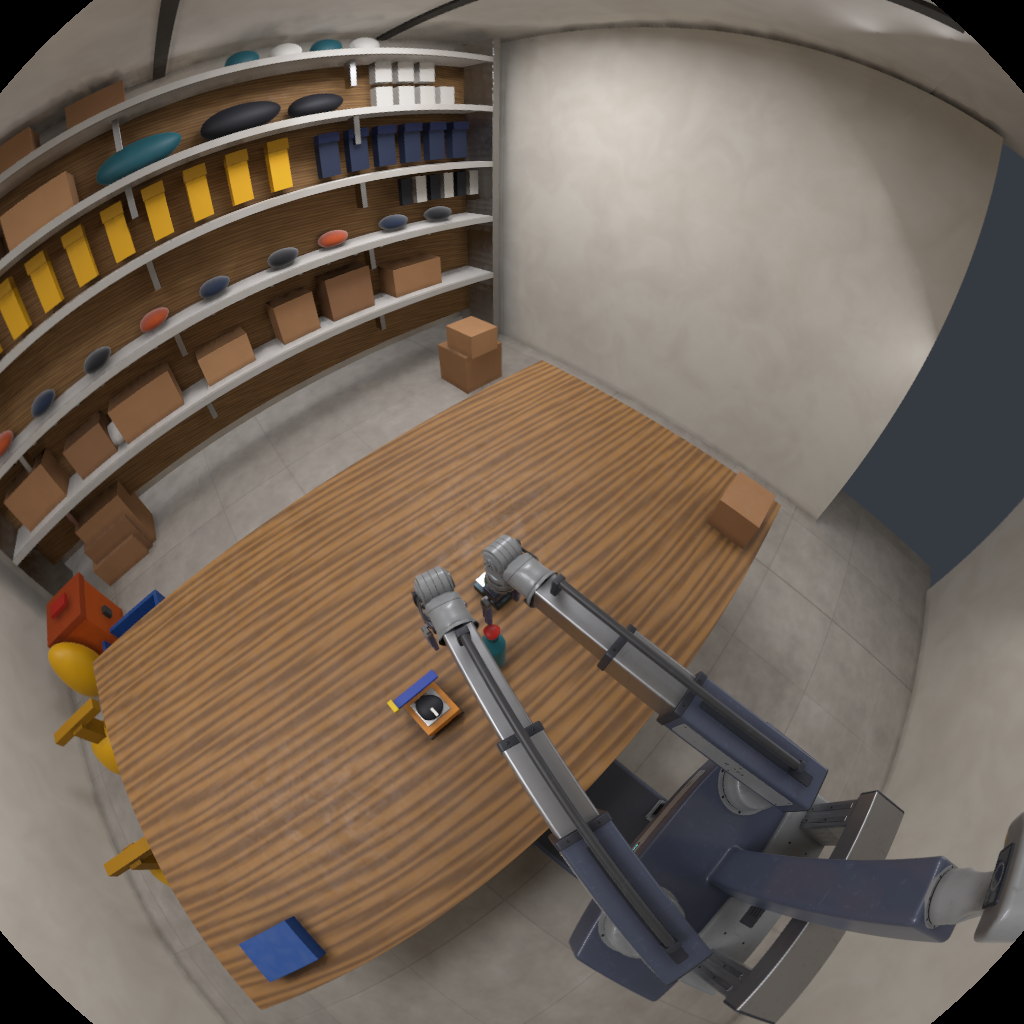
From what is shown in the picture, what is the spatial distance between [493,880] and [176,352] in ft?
11.568

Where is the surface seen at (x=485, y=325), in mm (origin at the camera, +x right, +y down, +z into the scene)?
(-211, -1485, 2936)

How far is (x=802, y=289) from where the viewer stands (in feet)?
5.525

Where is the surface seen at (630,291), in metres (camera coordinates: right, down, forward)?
(0.900, -1.675, 2.620)

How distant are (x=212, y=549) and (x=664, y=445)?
2871 mm

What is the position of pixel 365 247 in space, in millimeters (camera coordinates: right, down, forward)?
(-999, -1803, 2177)

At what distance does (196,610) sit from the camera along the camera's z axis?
112.3 centimetres

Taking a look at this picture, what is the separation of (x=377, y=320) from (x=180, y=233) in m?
1.746

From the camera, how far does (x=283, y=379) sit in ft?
8.789

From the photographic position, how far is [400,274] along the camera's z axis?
2.620 m

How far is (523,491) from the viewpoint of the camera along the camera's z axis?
58.93 inches

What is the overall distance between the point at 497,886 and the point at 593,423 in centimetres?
214.9

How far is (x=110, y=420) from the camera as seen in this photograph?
1.685 meters

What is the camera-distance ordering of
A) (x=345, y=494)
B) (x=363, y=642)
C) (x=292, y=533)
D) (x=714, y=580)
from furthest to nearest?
(x=345, y=494) → (x=292, y=533) → (x=714, y=580) → (x=363, y=642)

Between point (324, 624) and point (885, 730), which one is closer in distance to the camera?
point (324, 624)

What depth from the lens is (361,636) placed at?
112.4 centimetres

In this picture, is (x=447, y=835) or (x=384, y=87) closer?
(x=447, y=835)

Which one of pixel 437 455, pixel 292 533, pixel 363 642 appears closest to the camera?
pixel 363 642

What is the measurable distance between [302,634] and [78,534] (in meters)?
2.501

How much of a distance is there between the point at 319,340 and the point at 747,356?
2.961 meters

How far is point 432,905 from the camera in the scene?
644mm

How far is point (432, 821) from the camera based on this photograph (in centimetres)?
80.0

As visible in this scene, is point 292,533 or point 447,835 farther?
point 292,533
